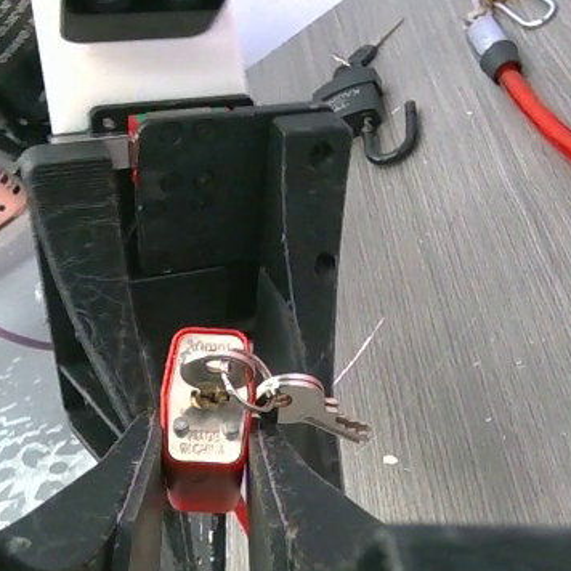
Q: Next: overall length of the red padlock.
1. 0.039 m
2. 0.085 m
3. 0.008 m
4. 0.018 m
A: 1
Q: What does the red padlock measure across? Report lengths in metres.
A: 0.018 m
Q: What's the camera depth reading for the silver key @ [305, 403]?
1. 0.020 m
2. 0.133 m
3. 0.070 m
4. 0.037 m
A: 2
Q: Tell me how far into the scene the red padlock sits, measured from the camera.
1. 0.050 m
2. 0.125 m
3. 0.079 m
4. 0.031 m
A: 2
